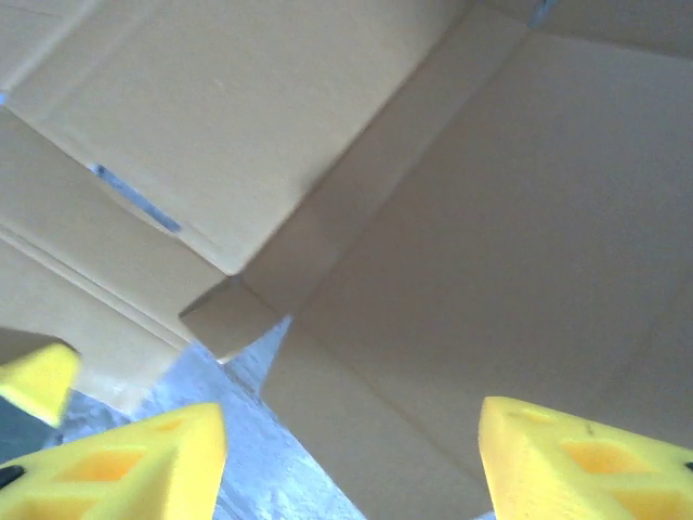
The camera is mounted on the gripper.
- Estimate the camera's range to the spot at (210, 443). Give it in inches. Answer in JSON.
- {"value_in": 3.4}
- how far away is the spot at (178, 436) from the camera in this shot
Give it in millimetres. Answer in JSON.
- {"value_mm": 75}
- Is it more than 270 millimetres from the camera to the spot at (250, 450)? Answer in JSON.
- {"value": true}
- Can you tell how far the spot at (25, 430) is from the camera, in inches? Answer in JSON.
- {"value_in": 7.9}
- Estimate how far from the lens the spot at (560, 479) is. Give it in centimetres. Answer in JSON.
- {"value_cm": 6.0}
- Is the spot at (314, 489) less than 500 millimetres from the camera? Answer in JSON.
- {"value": true}
